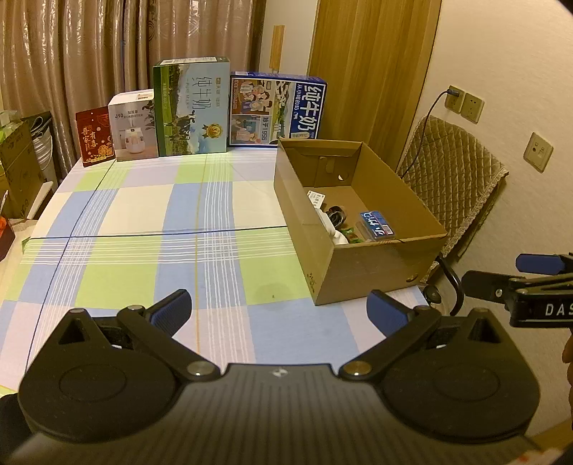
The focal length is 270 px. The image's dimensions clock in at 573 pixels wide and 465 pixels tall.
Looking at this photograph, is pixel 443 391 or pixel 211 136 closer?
pixel 443 391

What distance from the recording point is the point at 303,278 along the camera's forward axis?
449 millimetres

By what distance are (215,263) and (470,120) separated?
912 millimetres

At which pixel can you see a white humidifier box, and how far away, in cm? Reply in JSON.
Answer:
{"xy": [132, 132], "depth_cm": 62.7}

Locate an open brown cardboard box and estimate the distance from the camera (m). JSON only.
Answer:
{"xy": [362, 262], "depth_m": 0.352}

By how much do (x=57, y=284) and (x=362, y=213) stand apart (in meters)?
0.625

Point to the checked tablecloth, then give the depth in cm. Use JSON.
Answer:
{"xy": [143, 228], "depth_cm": 49.2}

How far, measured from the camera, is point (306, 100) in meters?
0.724

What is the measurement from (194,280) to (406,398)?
0.410 m

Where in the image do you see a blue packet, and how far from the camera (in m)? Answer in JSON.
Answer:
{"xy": [376, 225], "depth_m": 0.523}

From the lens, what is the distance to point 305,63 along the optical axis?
0.771m

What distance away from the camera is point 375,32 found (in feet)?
2.261

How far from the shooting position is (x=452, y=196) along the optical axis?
0.761 m

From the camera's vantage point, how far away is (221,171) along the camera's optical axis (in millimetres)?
677

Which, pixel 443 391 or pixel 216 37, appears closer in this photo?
pixel 443 391

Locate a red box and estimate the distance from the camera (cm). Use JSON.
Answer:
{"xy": [94, 136], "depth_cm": 59.5}

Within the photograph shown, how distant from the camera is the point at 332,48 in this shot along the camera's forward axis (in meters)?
0.713

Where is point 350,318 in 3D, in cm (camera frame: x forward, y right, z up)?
(39.1, 11.1, -14.3)

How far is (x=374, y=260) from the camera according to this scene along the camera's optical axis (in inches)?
14.05

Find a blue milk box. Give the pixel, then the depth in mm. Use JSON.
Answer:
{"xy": [277, 108], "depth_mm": 732}

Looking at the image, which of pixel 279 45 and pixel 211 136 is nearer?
pixel 211 136

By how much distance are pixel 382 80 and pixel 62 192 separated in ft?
3.594

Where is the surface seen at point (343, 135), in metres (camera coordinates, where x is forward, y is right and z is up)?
(0.947, 0.240, 0.347)
